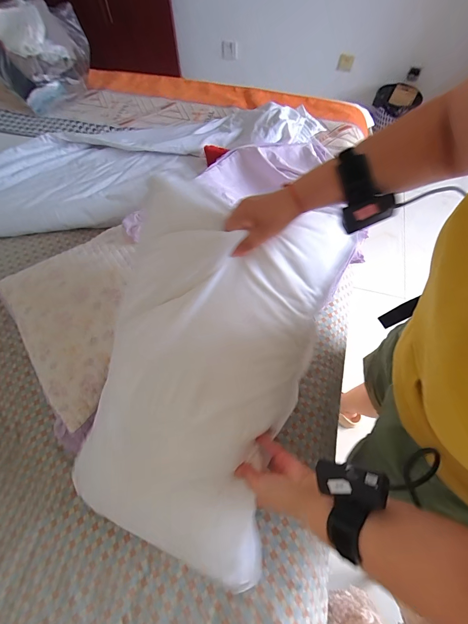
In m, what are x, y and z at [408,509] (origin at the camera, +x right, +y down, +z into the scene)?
(0.178, 0.201, 0.293)

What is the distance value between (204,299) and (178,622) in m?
0.539

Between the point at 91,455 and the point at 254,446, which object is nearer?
the point at 254,446

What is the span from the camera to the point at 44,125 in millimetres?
1061

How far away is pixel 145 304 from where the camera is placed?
18.75 inches

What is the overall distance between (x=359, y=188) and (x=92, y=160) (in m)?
0.933

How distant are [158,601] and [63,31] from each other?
5.182 ft

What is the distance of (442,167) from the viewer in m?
0.341

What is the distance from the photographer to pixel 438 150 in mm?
332

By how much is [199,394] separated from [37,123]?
1.234 m

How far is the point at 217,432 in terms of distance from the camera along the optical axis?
1.385ft

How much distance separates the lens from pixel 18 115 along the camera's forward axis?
3.520 ft

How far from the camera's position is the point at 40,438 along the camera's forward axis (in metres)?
0.621

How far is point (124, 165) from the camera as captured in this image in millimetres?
950

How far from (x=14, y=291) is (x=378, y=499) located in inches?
30.74

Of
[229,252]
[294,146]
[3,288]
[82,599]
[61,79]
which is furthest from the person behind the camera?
[61,79]

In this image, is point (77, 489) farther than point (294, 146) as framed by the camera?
No

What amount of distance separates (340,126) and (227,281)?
3.183ft

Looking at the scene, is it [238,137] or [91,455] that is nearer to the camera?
[91,455]

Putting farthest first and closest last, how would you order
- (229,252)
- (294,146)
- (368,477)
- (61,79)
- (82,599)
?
(61,79) > (294,146) > (82,599) > (229,252) > (368,477)

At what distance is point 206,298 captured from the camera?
1.429 ft

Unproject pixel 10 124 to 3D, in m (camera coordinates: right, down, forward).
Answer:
(-0.813, -0.682, 1.047)

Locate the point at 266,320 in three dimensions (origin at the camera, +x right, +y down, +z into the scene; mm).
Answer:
(50, 14, 450)
